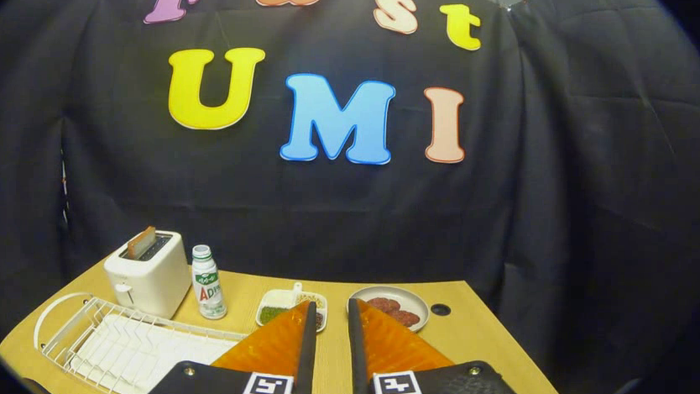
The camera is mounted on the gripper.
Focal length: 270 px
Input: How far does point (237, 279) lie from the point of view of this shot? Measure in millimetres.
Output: 691 mm
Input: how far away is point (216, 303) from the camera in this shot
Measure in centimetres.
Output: 48.3 cm
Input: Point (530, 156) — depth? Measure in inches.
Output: 34.9 in
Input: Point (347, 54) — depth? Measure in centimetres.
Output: 79.5 cm
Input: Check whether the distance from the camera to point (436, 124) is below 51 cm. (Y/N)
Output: N
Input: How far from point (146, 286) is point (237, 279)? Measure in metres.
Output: 0.324 m
